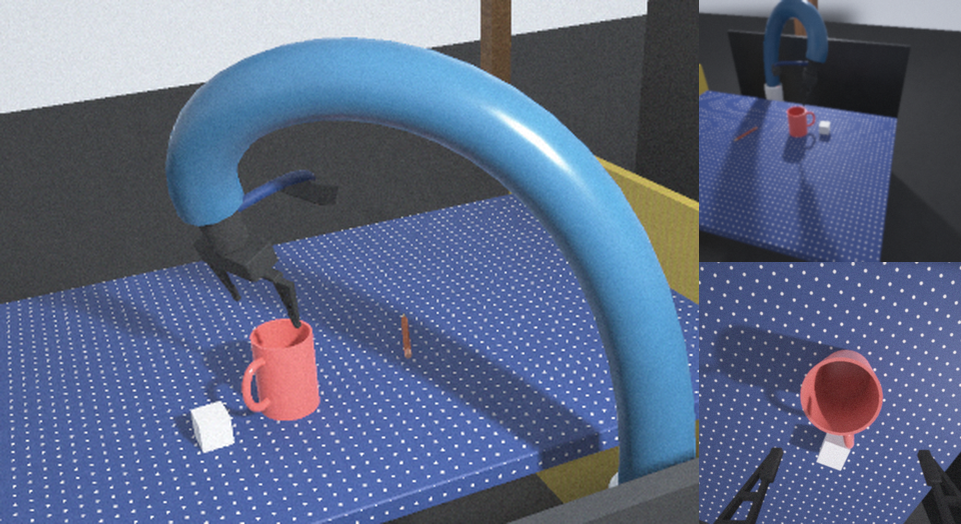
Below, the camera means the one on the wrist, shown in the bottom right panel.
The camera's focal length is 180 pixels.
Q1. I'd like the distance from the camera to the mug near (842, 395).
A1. about 26.6 centimetres

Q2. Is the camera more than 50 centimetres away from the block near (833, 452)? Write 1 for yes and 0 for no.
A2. 0

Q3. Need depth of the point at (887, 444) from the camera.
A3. about 28.4 centimetres

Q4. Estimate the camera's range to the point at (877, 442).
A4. about 28.6 centimetres

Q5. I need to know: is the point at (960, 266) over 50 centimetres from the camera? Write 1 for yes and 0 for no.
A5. 0

